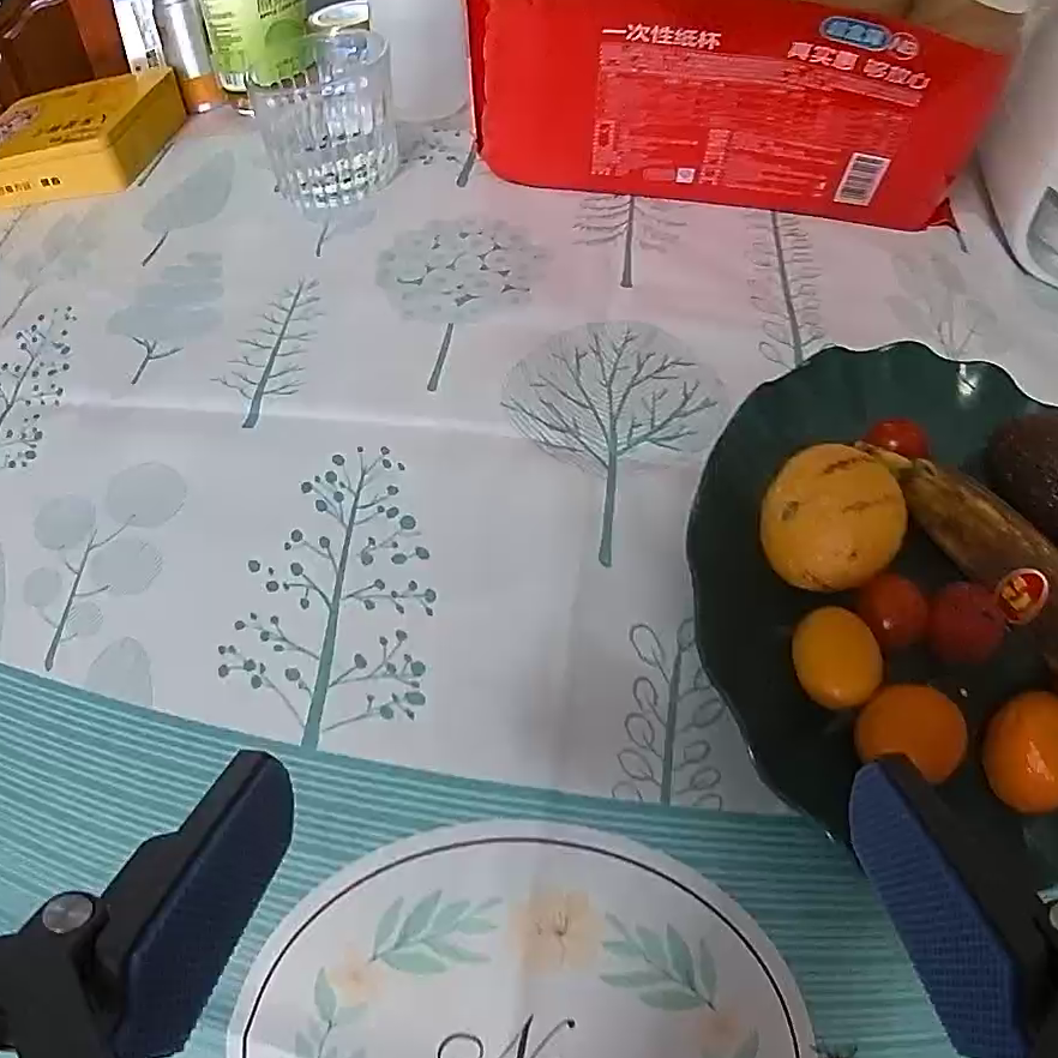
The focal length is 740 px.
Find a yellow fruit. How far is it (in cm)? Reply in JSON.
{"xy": [830, 508], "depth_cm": 24.1}
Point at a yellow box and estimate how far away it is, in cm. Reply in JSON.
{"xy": [84, 139], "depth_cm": 35.8}
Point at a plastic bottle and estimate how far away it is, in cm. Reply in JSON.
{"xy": [418, 8], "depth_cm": 35.0}
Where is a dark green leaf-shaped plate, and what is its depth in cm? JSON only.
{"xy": [837, 394], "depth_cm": 30.5}
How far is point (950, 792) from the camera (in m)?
0.241
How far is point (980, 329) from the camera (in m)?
0.358
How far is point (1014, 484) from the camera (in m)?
0.272
